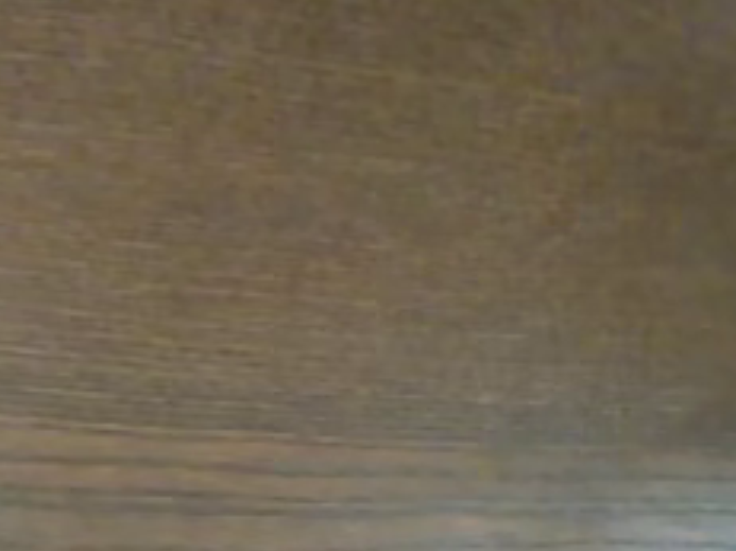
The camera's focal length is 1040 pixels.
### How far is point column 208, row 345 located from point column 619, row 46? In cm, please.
11.1

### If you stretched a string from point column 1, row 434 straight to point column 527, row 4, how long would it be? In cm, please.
14.8

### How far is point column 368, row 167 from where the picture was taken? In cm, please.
23.0

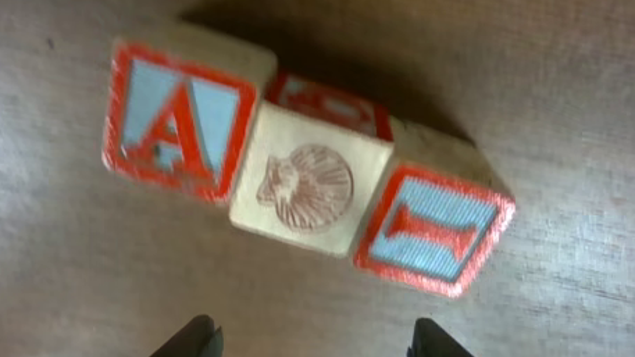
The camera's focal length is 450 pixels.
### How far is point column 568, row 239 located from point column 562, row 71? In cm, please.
5.2

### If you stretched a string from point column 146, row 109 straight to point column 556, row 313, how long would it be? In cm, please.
14.0

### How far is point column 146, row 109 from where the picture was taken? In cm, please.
9.3

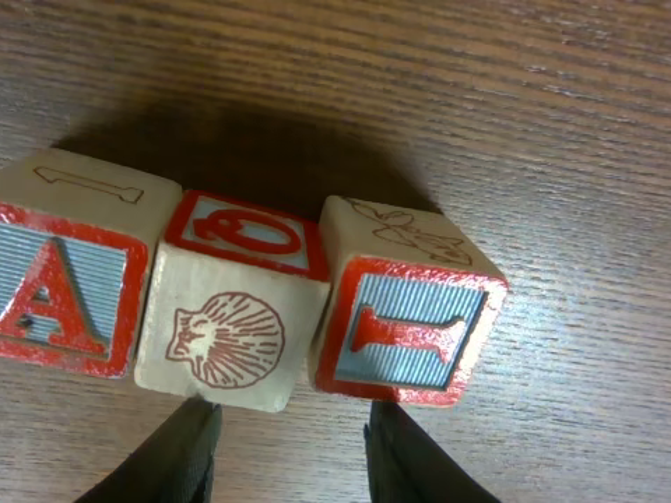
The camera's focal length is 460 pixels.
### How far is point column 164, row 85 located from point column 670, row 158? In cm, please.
11.1

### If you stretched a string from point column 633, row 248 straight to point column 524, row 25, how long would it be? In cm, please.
6.2

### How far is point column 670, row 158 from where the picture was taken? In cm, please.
10.9

